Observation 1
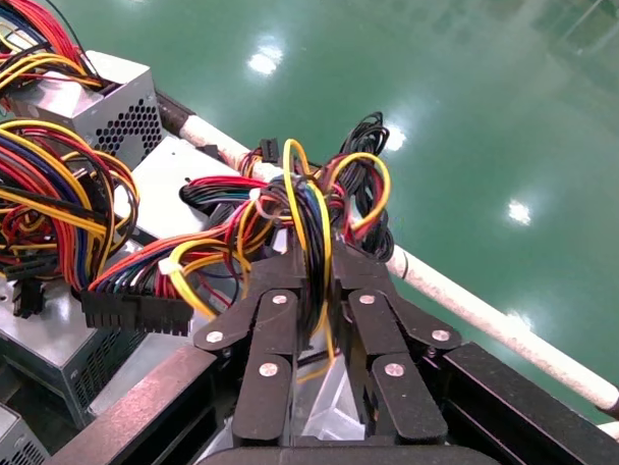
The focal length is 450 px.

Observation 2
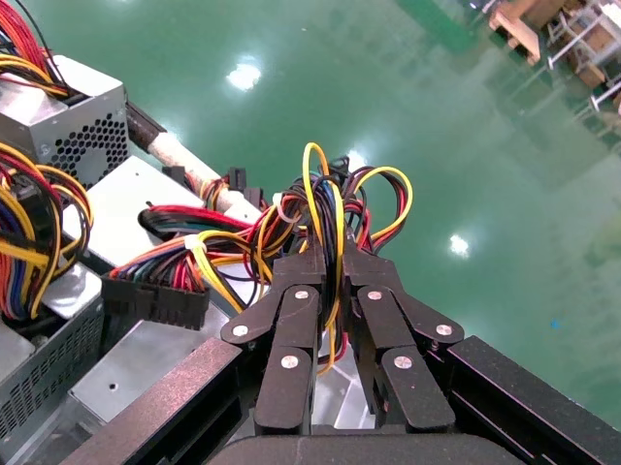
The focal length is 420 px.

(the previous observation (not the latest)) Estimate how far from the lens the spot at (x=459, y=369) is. 3.6in
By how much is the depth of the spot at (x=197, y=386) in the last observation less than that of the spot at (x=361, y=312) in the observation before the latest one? 0.9in
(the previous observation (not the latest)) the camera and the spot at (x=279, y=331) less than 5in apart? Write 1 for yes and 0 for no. 1
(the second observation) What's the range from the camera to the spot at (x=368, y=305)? 4.3in
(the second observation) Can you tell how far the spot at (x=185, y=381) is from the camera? 3.3in
